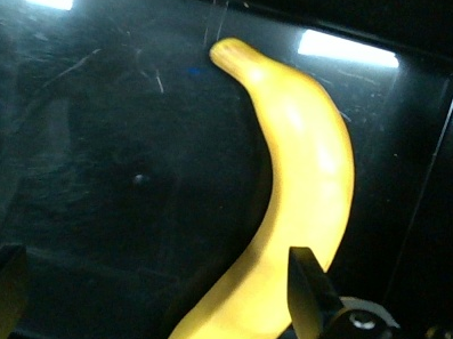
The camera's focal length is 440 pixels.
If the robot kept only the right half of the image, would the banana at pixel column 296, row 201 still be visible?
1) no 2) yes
2) yes
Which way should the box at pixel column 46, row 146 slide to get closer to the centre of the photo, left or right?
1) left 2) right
2) right
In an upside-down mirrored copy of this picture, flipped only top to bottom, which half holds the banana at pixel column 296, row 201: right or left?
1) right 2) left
1) right
